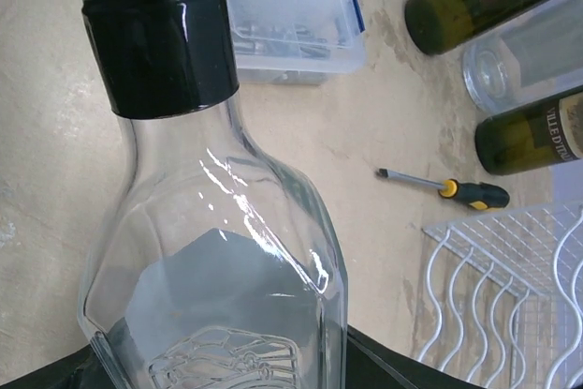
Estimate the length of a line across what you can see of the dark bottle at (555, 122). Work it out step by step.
Actual size ~ 6.7 cm
Endpoints: (549, 99), (566, 161)
Size in the image = sqrt((566 - 549)**2 + (161 - 99)**2) = 64 px
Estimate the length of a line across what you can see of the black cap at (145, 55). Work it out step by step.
Actual size ~ 2.6 cm
Endpoints: (98, 62), (230, 43)
Size in the image = sqrt((230 - 98)**2 + (62 - 43)**2) = 133 px
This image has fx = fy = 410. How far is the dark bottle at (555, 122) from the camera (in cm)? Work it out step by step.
Depth = focal length * actual size / size in the image = 410 * 6.7 / 64 = 42.9 cm
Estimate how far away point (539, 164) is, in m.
0.45
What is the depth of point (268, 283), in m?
0.09
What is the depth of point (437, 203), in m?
0.41
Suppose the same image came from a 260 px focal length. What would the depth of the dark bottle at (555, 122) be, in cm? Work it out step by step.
Depth = focal length * actual size / size in the image = 260 * 6.7 / 64 = 27.2 cm
